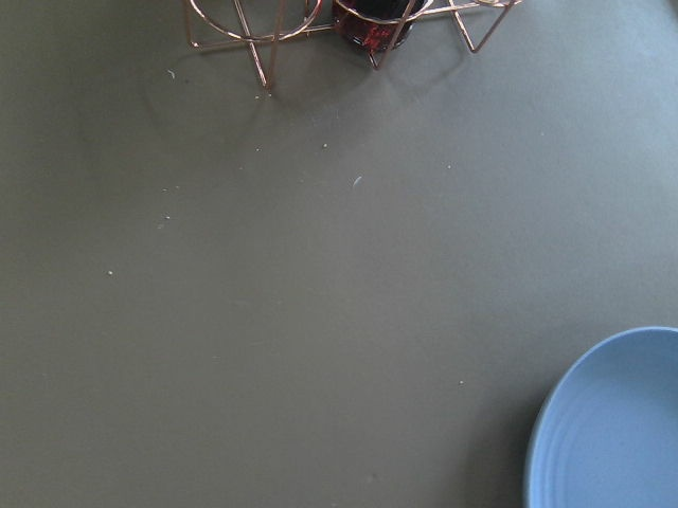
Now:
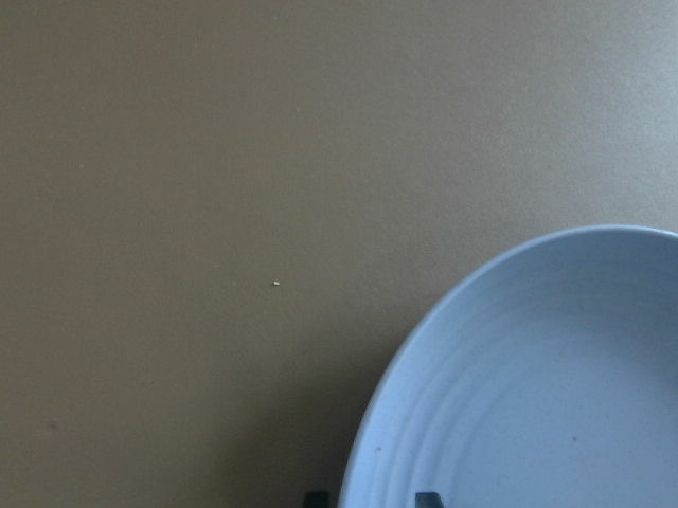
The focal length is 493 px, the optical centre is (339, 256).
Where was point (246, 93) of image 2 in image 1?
[425, 271]
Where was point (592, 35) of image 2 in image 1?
[602, 185]
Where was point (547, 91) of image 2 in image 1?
[581, 230]
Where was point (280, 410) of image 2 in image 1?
[481, 444]
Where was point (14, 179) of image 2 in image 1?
[328, 346]
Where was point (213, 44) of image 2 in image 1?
[402, 245]
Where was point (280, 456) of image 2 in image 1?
[486, 467]
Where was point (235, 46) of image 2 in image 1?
[413, 243]
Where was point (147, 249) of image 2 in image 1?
[399, 371]
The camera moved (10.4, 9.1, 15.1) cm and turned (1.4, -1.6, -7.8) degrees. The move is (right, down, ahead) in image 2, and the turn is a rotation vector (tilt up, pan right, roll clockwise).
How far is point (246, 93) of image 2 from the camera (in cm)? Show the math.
Same point in image 1: (425, 271)
Lens distortion: small
Without the rotation = (425, 271) rotated by (-1.4, 1.6, 7.8) degrees = (436, 296)
Shift in y = 296 - 93 = 203 px
Pixels from centre = 296 - 256 = 40 px
Depth = (focal length · move down - pixels from centre · move ahead) / shift = (493 · 9.1 - 40 · 15.1) / 203 = (4486.3 - 604) / 203 = 3882.3 / 203 = 19.1 cm
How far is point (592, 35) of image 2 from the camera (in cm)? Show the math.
Same point in image 1: (602, 185)
Lens distortion: small
Without the rotation = (602, 185) rotated by (-1.4, 1.6, 7.8) degrees = (626, 234)
Shift in y = 234 - 35 = 199 px
Pixels from centre = 234 - 256 = -22 px
Depth = (focal length · move down - pixels from centre · move ahead) / shift = (493 · 9.1 - (-22) · 15.1) / 199 = (4486.3 - (-332.2)) / 199 = 4818.5 / 199 = 24.2 cm
